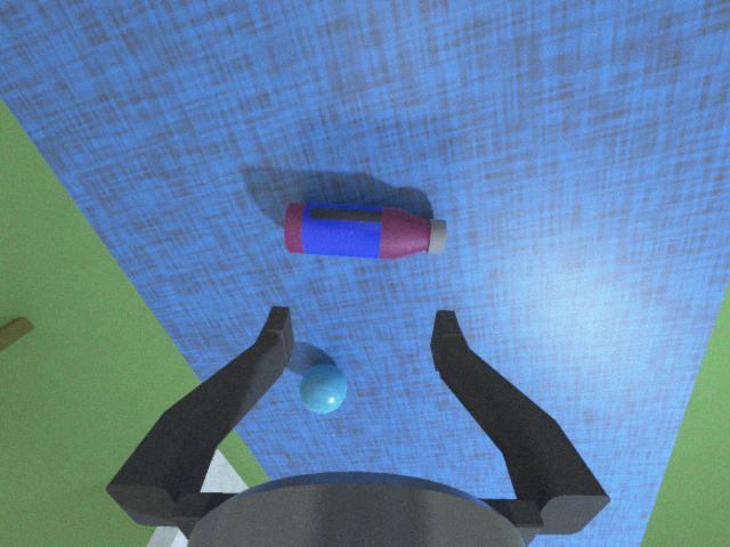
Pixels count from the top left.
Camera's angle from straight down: 31 deg
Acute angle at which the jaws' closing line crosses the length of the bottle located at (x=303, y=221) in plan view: 0 deg
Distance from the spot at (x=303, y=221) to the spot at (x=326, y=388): 7.8 inches
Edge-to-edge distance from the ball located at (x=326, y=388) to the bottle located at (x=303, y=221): 6.1 inches
